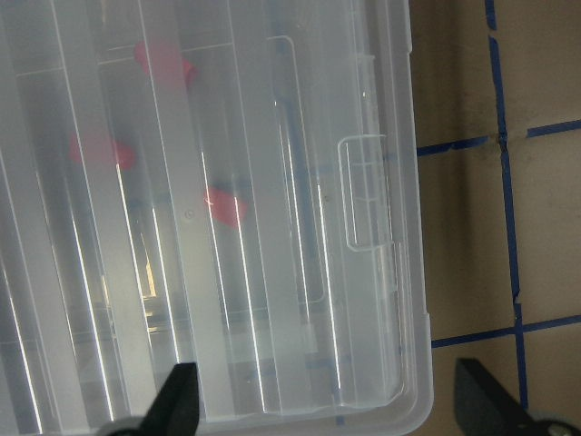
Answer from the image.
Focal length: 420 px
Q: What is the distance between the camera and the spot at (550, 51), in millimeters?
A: 472 mm.
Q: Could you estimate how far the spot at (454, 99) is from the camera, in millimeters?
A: Roughly 479 mm from the viewpoint.
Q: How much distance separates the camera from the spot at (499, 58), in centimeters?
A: Close to 47.2 cm.
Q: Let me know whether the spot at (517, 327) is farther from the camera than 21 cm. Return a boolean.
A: True
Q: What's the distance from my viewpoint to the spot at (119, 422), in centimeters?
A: The camera is 40.0 cm from the spot at (119, 422).
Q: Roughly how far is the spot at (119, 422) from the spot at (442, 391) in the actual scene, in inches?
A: Close to 15.1 in.
